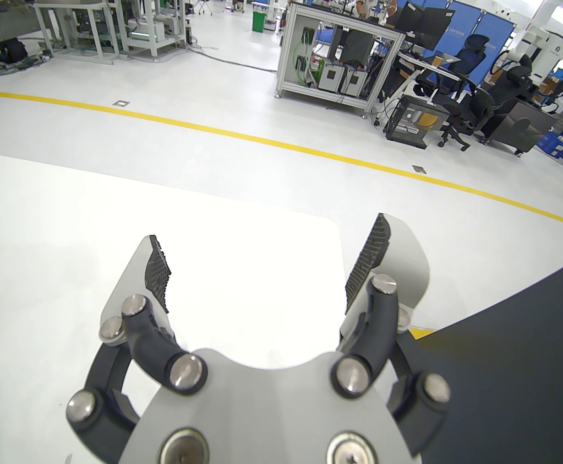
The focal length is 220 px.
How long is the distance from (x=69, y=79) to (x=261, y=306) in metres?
3.49

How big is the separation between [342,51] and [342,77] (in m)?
0.59

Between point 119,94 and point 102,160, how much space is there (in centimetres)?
115.8

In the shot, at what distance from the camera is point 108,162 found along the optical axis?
1.43m

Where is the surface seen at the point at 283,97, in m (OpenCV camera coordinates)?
(0.011, -1.652, 2.633)

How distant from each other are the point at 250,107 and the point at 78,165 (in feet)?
5.38

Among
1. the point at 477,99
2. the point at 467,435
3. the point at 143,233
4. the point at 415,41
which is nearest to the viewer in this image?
the point at 143,233

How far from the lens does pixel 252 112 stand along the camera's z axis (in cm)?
221.8

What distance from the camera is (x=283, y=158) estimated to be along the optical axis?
1.77m

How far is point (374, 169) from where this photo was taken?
1.91m

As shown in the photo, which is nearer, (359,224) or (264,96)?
(359,224)

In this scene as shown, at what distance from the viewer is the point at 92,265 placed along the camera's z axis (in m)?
0.30

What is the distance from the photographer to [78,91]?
6.548 feet

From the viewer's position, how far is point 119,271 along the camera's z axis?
0.31 m

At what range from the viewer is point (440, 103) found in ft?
7.94

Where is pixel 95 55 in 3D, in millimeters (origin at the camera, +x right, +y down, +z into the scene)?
(-2547, -2416, 2630)

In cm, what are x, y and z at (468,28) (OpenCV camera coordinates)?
(481.9, -519.0, 496.4)

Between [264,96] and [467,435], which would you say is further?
[264,96]

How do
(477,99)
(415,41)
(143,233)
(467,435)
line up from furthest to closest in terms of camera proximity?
1. (477,99)
2. (415,41)
3. (467,435)
4. (143,233)

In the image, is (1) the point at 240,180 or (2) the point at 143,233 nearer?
(2) the point at 143,233

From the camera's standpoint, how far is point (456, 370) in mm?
648

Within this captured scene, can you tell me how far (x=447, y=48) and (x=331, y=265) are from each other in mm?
8295

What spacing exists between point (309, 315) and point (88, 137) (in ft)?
7.07
